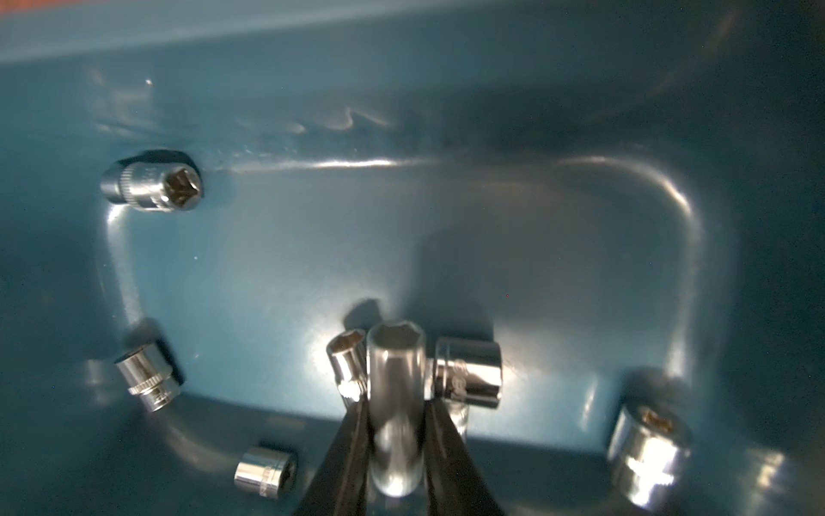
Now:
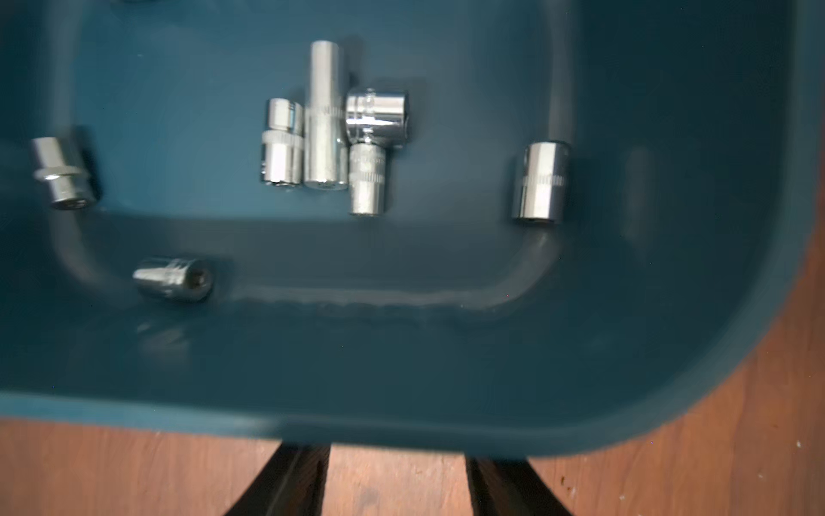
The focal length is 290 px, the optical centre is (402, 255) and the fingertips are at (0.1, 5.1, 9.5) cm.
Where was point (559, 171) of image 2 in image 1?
[670, 469]
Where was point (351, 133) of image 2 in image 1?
[436, 392]
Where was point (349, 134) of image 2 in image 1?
[434, 393]
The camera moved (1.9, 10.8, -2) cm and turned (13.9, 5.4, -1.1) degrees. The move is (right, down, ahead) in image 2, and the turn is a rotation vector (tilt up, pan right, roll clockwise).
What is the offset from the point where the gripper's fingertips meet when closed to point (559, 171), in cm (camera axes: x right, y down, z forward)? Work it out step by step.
Match in image 1: (670, 469)
Lens distortion: small
Without the rotation = (670, 469) rotated by (-13.9, -5.4, 1.1) degrees = (674, 582)
Shift in y = 582 − 171 = 411 px
Pixels from centre = 582 − 255 = 327 px
Depth = (focal length × move down − pixels from centre × move ahead) / shift = (290 × 10.8 − 327 × (-2)) / 411 = (3132 − (-654)) / 411 = 3786 / 411 = 9.2 cm
Right of the camera ≈ 5.0 cm
Down from the camera ≈ -2.5 cm
From the fingertips = (right, down, depth) − fingertips = (5.0, -2.5, 9.2) − (0.1, 5.1, 9.5) = (4.9, -7.6, -0.3) cm
Between the fingers? no
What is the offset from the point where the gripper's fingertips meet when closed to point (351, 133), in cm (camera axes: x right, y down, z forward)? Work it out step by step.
Match in image 1: (436, 392)
Lens distortion: small
Without the rotation = (436, 392) rotated by (-13.9, -5.4, 1.1) degrees = (408, 491)
Shift in y = 491 − 133 = 358 px
Pixels from centre = 491 − 255 = 236 px
Depth = (focal length × move down − pixels from centre × move ahead) / shift = (290 × 10.8 − 236 × (-2)) / 358 = (3132 − (-472)) / 358 = 3604 / 358 = 10.1 cm
Right of the camera ≈ -1.8 cm
Down from the camera ≈ -4.0 cm
From the fingertips = (right, down, depth) − fingertips = (-1.8, -4.0, 10.1) − (0.1, 5.1, 9.5) = (-1.9, -9.1, 0.6) cm
Between the fingers? no
